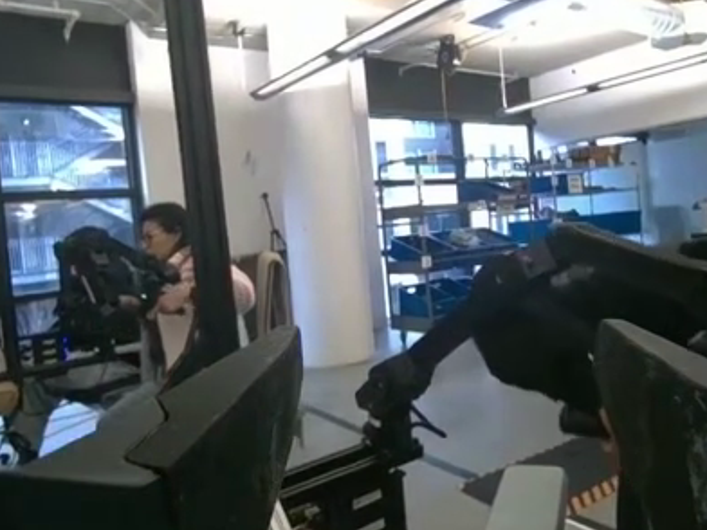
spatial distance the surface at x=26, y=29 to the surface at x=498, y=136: 3.94 meters
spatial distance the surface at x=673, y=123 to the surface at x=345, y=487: 5.28 meters
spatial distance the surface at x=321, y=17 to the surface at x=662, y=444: 4.92 meters
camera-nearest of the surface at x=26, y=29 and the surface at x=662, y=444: The surface at x=662, y=444
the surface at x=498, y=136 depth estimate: 5.43 meters
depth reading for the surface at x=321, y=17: 4.57 meters
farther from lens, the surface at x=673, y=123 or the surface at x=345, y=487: The surface at x=673, y=123
